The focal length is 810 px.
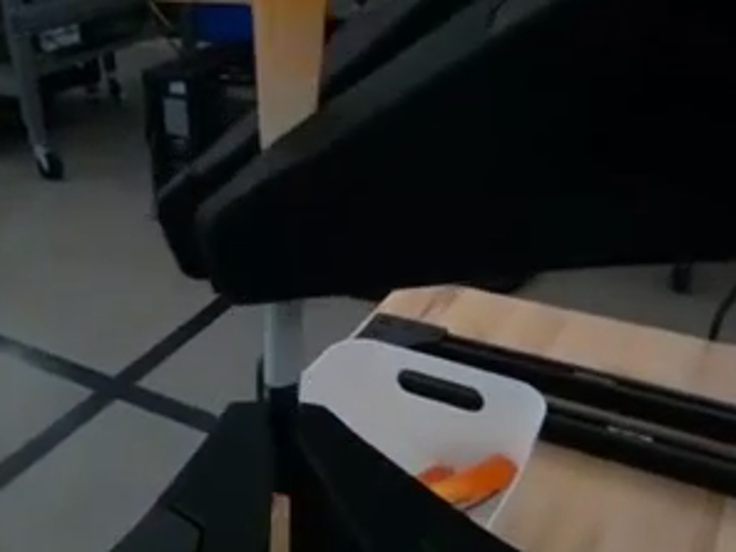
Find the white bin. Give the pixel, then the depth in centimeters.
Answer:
(374, 401), 53.3 centimeters

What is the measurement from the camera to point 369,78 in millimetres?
98

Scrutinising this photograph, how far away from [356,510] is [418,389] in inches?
18.55

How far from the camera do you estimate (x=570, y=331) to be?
70.3 cm

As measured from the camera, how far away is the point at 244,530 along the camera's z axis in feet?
0.221

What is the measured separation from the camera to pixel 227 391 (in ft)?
6.616

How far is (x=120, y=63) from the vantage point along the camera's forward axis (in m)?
4.392

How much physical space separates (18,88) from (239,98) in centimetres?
113.4

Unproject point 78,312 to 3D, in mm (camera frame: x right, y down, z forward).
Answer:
(-880, 108, 2346)

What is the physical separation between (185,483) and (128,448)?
1.841 m

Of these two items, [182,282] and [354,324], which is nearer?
[354,324]

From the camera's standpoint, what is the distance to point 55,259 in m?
2.656

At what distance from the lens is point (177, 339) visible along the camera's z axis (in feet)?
7.318

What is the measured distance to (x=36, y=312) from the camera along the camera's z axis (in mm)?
2339

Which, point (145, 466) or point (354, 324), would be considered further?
point (354, 324)

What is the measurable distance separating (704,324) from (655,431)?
1808 mm

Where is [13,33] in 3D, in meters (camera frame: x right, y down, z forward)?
(-1.440, -0.997, 3.124)

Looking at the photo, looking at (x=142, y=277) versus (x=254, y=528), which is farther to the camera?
(x=142, y=277)
